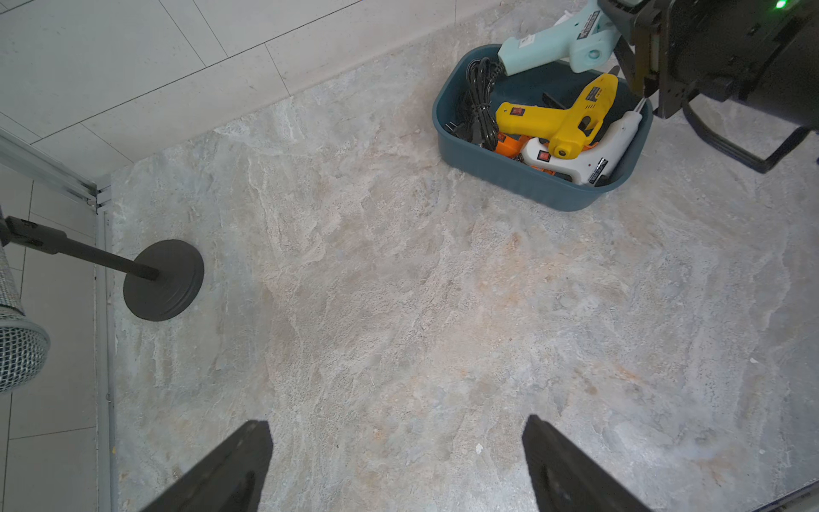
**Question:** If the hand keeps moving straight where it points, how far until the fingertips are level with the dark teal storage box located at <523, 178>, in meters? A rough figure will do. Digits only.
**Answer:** 0.31

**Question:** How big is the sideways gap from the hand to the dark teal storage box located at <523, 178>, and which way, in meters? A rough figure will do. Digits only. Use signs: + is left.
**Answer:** -0.16

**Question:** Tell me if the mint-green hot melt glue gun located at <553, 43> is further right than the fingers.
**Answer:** Yes.

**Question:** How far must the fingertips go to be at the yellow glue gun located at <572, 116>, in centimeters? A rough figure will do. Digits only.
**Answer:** 40

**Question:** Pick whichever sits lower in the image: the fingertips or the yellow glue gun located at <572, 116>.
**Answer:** The fingertips.

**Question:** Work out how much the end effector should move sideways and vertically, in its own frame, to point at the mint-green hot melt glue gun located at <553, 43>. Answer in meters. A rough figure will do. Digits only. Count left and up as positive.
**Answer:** -0.18, 0.16

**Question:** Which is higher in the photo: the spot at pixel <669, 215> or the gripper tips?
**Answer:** The spot at pixel <669, 215>.

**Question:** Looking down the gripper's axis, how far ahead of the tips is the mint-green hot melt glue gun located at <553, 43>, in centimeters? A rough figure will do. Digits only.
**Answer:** 35

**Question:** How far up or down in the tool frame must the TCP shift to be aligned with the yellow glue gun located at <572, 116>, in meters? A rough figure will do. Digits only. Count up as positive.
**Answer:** 0.09

